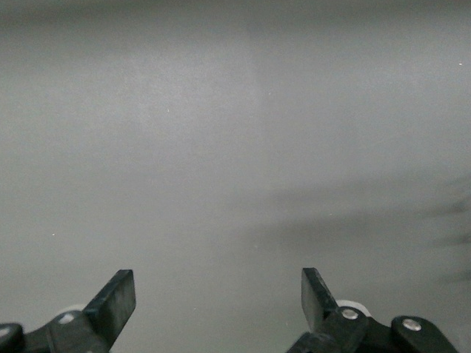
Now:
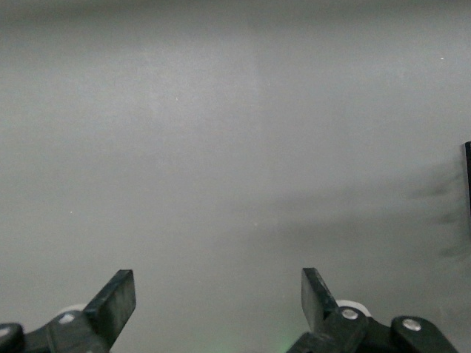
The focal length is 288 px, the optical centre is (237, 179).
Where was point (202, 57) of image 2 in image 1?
[196, 64]
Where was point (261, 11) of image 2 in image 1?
[261, 13]
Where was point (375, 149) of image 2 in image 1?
[386, 164]
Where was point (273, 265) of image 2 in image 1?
[275, 290]
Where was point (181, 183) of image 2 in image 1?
[173, 203]
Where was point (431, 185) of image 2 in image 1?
[448, 202]
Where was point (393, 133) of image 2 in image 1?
[407, 146]
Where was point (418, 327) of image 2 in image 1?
on the gripper
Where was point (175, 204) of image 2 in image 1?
[168, 225]
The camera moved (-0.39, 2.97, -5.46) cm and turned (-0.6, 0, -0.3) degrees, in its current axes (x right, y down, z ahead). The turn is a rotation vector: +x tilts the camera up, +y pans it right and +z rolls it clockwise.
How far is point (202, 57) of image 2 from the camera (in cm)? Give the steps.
Match in image 1: (196, 64)
Lens distortion: small
Without the rotation = (196, 64) rotated by (0.6, 0, 0.3) degrees = (196, 60)
Parallax in x = 196 - 202 = -6 px, too small to triangulate
Estimated depth ~ 56.5 cm
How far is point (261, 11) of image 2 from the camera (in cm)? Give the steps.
Match in image 1: (261, 13)
Lens distortion: small
Without the rotation = (261, 13) rotated by (0.6, 0, 0.3) degrees = (262, 9)
Parallax in y = 9 - 11 = -2 px, too small to triangulate
Estimated depth ~ 55.1 cm
